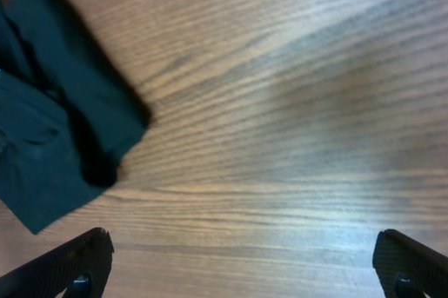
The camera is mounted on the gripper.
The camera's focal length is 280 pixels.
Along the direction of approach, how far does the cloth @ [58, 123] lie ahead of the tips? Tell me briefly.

Estimated 18.7 cm.

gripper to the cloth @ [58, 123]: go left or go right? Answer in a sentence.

For the cloth @ [58, 123], it's left.

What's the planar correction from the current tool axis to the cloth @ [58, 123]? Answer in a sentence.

Go 18.4 cm left and 2.9 cm down.

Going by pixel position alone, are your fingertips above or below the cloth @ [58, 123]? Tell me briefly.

In the photo, the fingertips are below the cloth @ [58, 123].

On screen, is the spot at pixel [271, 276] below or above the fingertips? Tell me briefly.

The spot at pixel [271, 276] appears below the fingertips in the picture.

